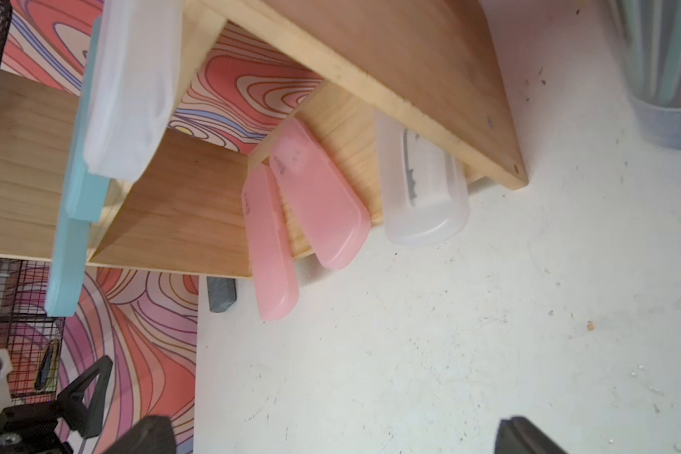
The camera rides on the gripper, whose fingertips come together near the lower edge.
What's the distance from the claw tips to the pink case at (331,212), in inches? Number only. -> 11.4
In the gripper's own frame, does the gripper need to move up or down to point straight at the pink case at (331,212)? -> down
